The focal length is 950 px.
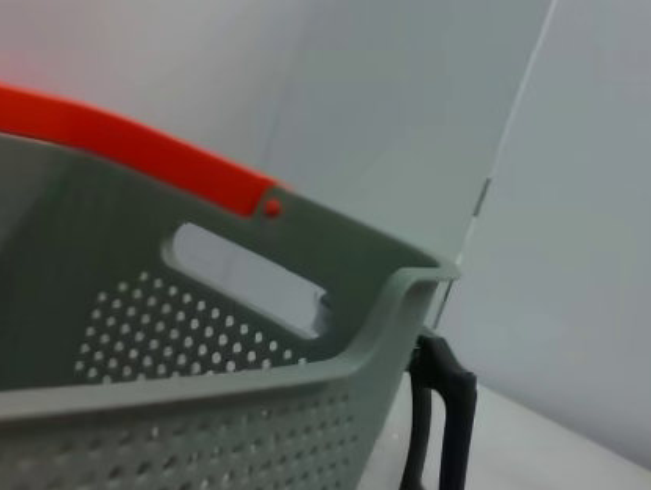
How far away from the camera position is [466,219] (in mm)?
1007

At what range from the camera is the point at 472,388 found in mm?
577

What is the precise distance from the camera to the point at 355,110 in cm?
76.1

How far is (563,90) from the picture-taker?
0.969 meters

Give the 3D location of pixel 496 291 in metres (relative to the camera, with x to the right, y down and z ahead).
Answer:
(0.181, 0.049, 1.002)

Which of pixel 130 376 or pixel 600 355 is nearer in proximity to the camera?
pixel 130 376

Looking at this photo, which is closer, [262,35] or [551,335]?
[262,35]

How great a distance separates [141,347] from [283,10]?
0.260 metres

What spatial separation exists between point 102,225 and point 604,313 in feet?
1.932

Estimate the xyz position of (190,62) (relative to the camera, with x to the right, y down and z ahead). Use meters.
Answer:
(-0.083, -0.113, 0.596)

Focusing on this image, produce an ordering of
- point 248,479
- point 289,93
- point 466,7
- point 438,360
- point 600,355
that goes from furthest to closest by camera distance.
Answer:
1. point 600,355
2. point 466,7
3. point 289,93
4. point 438,360
5. point 248,479

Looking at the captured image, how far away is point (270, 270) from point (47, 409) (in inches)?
20.82

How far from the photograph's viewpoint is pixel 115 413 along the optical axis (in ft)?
0.838

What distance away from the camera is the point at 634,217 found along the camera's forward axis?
934 millimetres

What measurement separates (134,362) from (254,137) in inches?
8.52

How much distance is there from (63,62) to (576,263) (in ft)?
1.974

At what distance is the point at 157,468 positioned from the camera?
0.916ft

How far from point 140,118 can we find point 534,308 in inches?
21.15

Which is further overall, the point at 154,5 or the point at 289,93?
the point at 289,93

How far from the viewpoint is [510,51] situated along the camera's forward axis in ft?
3.086

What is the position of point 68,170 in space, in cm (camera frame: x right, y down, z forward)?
(-13.7, -4.0, 51.8)

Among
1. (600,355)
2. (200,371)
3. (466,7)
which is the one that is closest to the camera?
(200,371)

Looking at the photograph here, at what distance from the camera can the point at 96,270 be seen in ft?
1.714
